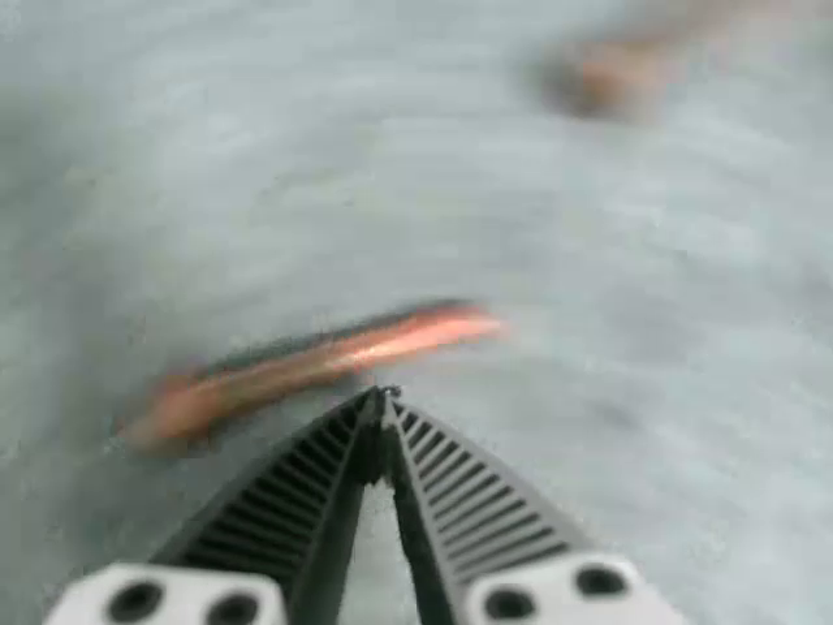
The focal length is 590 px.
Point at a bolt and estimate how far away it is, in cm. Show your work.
Pixel: (313, 373)
Opposite edges: (128, 426), (478, 309)
Size in the image = sqrt((478 - 128)**2 + (426 - 309)**2) = 369 px
True size ~ 8.6 cm
Distance = focal length * true size / size in the image = 590 * 8.6 / 369 = 13.8 cm
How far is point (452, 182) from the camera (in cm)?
13.7
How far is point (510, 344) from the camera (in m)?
0.133
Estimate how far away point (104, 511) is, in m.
0.138
